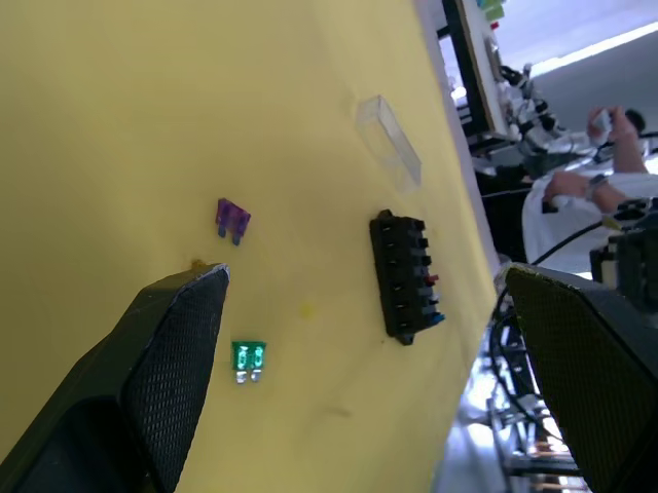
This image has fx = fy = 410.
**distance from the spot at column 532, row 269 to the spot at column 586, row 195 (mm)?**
It comes to 1131 mm.

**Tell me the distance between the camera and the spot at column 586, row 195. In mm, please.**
Roughly 1033 mm.

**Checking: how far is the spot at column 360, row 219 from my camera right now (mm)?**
309 mm from the camera.

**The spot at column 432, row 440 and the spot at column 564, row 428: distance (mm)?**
Roughly 275 mm in a straight line.

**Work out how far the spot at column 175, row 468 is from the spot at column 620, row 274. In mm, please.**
approx 303 mm

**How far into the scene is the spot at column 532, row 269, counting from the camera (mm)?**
About 92 mm from the camera.

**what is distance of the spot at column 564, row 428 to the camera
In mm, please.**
76 mm from the camera.

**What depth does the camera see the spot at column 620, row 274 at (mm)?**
It's 272 mm away.

